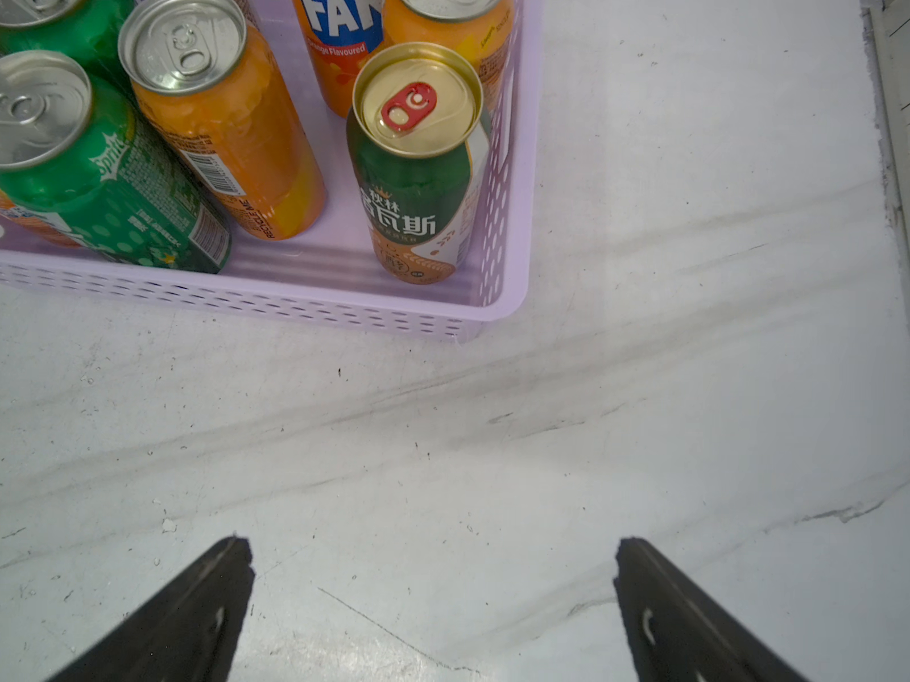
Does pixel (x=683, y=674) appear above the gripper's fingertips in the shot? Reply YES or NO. NO.
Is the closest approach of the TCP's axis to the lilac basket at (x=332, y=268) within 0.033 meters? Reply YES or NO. NO.
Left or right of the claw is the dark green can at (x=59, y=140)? Left.
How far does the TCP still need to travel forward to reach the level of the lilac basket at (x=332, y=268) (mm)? Roughly 195 millimeters.
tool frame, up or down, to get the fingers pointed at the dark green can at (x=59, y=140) Up.
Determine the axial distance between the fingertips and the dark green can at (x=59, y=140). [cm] Roughly 10.9 centimeters.
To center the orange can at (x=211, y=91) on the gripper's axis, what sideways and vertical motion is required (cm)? 9.7 centimeters left / 10.4 centimeters up.
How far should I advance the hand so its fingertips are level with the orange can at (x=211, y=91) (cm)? Roughly 12.6 centimeters.
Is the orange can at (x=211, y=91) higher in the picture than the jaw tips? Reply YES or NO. YES.
